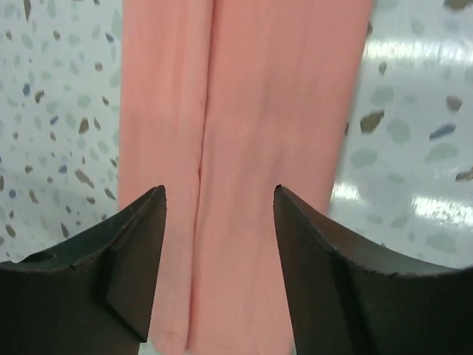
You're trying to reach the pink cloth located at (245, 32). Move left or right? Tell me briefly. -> right
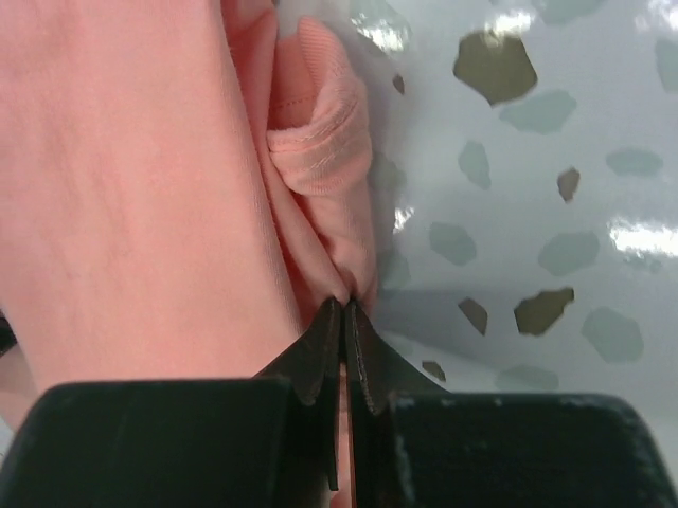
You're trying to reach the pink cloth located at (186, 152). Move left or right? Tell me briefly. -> left
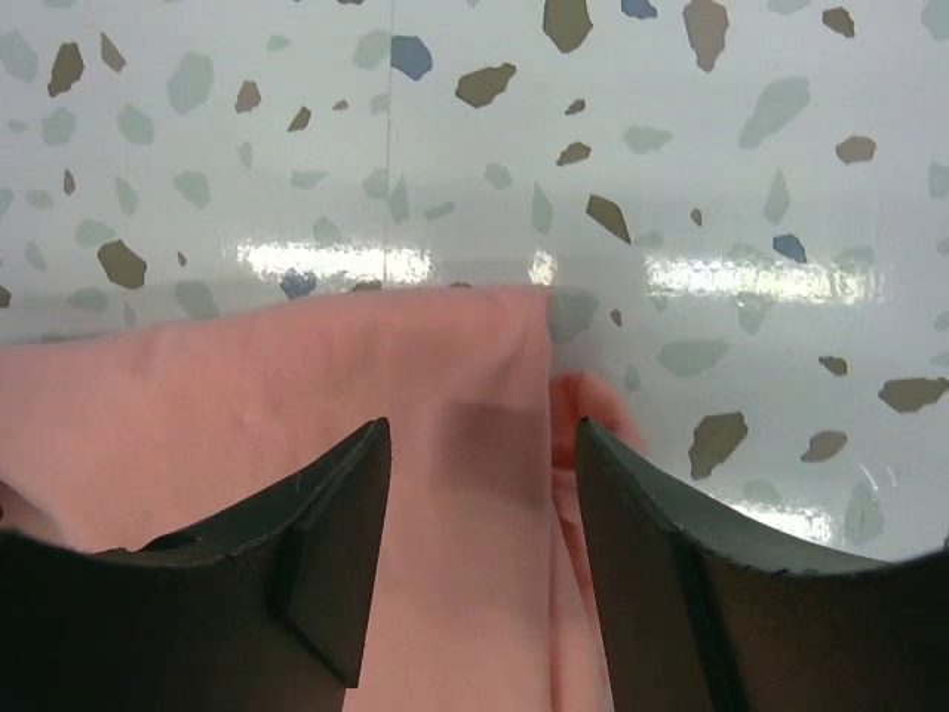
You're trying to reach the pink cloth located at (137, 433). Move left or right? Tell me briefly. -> left
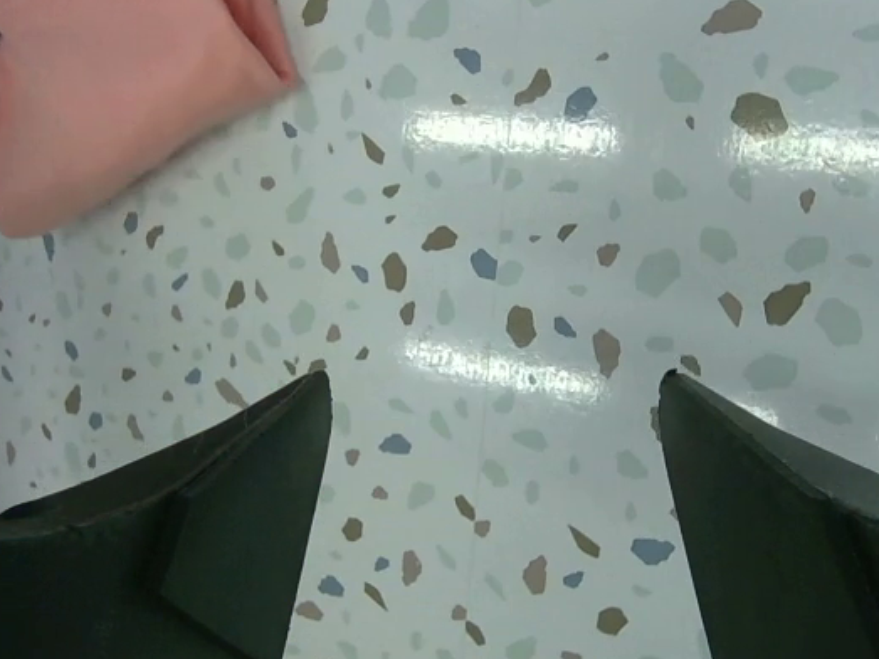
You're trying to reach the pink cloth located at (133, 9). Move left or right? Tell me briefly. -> left
